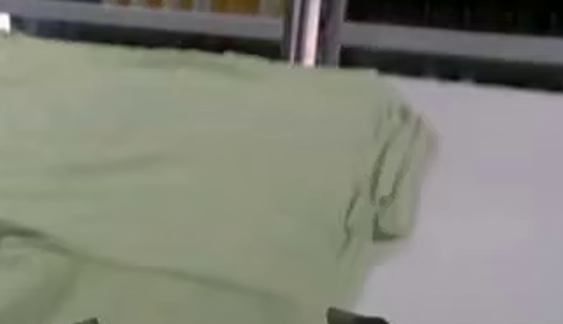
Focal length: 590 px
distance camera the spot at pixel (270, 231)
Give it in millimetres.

360 mm.

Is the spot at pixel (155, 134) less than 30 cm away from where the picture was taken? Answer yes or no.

No.

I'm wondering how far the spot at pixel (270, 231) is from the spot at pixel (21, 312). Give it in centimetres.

~15.2 cm

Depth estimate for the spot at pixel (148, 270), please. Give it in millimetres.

325 mm, roughly.

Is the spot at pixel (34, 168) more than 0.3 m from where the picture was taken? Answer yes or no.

Yes.

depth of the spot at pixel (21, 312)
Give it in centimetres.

The camera is 28.6 cm from the spot at pixel (21, 312).

